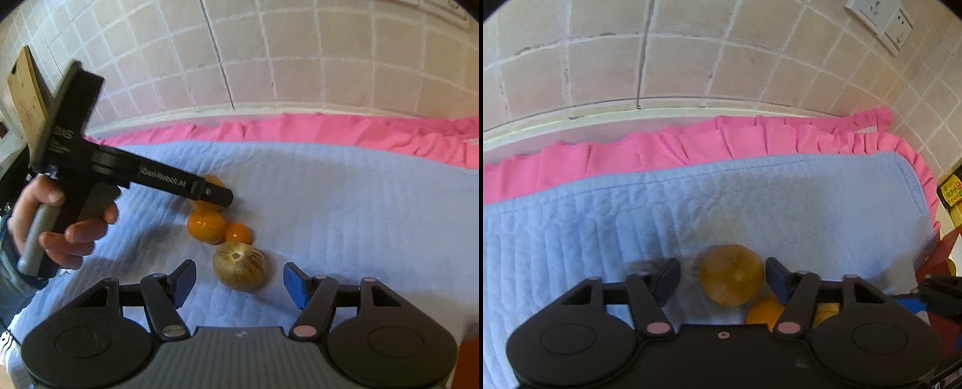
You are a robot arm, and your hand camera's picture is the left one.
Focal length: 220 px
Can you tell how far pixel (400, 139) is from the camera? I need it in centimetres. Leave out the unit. 24.6
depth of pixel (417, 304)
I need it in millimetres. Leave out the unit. 143
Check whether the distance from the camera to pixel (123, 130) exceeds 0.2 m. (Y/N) Y
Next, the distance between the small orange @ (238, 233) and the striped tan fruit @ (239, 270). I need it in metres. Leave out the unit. 0.077
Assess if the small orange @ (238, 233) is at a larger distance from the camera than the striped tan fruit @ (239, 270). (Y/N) Y
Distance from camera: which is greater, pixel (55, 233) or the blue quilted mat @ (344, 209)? blue quilted mat @ (344, 209)
